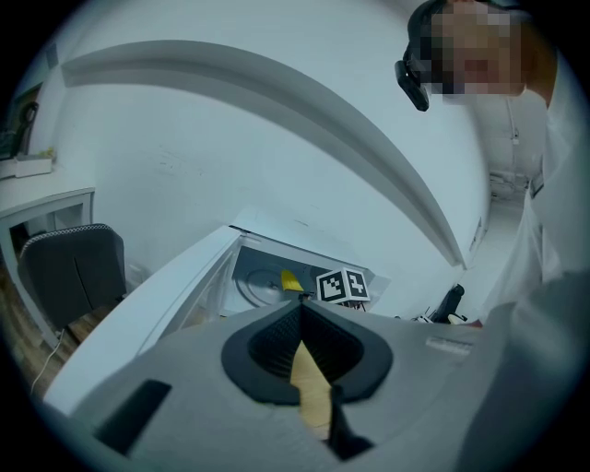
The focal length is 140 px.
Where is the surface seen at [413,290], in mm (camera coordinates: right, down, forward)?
(1256, 616, 1196)

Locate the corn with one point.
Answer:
[290,278]

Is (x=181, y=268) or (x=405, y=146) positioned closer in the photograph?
(x=181, y=268)

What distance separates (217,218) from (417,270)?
165.4 centimetres

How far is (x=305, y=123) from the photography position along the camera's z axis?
518 millimetres

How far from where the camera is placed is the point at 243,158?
0.51m

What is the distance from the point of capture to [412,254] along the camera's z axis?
38.48 inches

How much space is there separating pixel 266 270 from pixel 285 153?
490mm

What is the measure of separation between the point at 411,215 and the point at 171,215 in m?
1.43

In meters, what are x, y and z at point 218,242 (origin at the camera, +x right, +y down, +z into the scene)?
(-0.100, 0.011, 0.159)

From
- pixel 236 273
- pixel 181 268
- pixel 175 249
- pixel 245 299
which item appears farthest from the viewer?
pixel 175 249

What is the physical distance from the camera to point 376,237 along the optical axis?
0.80 meters

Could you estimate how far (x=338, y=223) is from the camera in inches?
27.75

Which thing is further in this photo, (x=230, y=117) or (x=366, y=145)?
(x=366, y=145)

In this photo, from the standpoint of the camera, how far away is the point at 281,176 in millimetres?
568

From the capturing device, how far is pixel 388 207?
2.492ft

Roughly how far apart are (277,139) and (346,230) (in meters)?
0.55

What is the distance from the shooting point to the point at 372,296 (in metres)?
0.35
